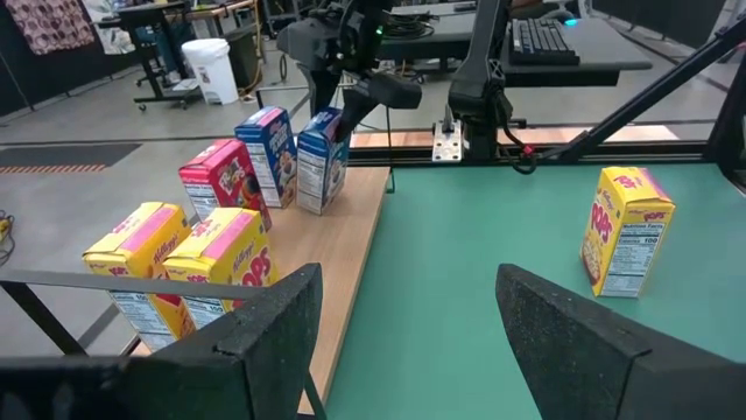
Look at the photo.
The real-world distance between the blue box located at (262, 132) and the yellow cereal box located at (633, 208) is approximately 16.2 in.
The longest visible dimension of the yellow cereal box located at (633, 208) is 5.4 in.
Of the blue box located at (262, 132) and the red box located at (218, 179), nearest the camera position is the red box.
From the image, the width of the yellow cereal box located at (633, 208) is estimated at 2.9 in.
